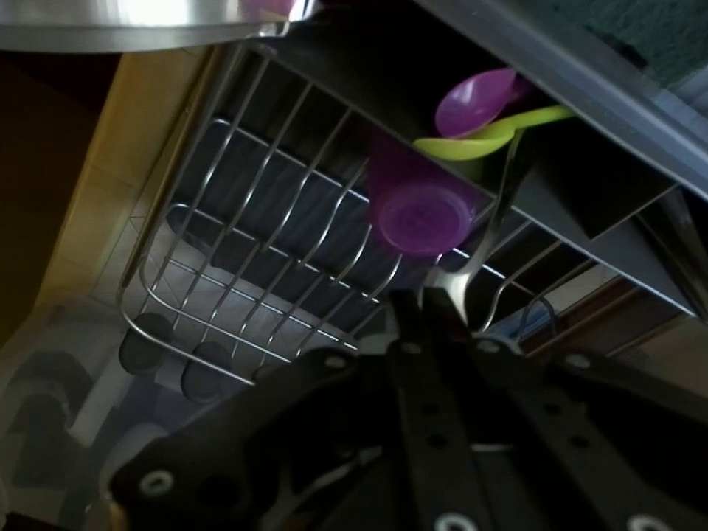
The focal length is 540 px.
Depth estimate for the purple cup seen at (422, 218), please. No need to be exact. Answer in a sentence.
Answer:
Looking through the camera, the purple cup seen at (422, 218) is about 30cm away.
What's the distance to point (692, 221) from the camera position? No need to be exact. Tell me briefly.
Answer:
From the viewpoint of this photo, point (692, 221) is 30cm away.
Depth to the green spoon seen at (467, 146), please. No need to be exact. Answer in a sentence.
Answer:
The green spoon seen at (467, 146) appears at a camera distance of 24cm.
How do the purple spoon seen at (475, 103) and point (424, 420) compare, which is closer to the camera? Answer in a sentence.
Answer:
Out of the purple spoon seen at (475, 103) and point (424, 420), closest to the camera is point (424, 420).
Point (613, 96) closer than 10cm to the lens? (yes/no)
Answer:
no
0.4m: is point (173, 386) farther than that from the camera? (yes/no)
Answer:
yes
